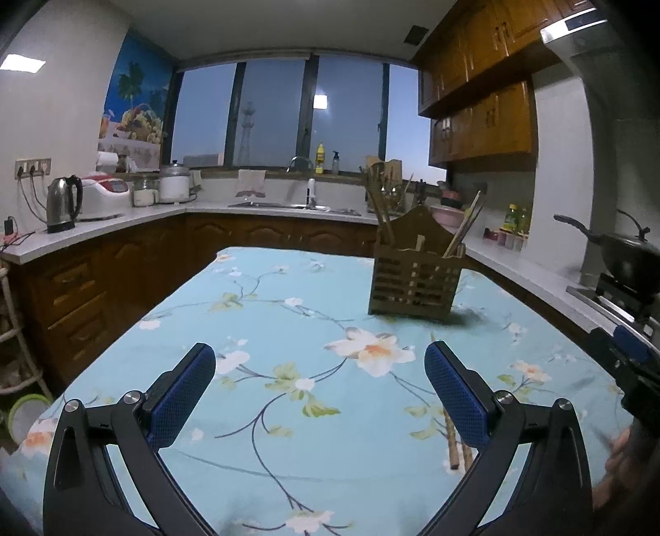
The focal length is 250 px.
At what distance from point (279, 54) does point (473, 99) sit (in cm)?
166.8

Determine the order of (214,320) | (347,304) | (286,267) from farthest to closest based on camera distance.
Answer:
(286,267) → (347,304) → (214,320)

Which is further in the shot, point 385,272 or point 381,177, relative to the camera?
point 381,177

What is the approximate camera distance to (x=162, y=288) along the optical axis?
125.3 cm

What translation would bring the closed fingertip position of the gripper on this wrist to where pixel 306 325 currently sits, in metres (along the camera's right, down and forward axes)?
(-0.015, 0.043, 0.229)

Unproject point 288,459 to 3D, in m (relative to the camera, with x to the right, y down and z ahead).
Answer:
(-0.023, 0.145, 0.156)

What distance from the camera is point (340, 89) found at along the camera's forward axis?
71.08 inches

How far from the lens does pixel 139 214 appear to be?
1.083 meters

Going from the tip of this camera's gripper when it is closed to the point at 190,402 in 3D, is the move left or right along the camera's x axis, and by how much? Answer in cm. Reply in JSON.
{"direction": "left", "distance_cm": 4.8}

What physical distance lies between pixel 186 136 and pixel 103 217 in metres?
1.467

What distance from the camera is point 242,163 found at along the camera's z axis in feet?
6.543

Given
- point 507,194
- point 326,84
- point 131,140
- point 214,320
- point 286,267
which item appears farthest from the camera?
point 326,84

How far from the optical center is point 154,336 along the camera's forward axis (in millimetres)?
276

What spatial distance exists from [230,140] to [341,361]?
2.210 meters

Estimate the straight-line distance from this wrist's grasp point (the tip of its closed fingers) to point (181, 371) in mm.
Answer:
72

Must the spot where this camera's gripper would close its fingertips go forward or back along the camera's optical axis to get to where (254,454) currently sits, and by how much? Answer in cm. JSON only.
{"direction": "forward", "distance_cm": 2.5}

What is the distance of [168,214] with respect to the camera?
48.09 inches

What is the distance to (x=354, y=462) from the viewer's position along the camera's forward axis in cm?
15.7

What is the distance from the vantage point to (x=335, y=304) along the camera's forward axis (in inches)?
17.29

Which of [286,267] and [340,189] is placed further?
[340,189]

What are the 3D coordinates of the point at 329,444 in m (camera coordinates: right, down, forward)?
(0.010, 0.143, 0.174)

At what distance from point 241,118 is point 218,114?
238mm

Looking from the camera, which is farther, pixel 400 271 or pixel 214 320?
pixel 400 271

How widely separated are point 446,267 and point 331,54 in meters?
2.310

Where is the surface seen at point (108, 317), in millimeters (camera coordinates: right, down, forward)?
(-896, 198, 804)

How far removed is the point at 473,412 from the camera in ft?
0.201

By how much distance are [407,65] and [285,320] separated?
2.437 m
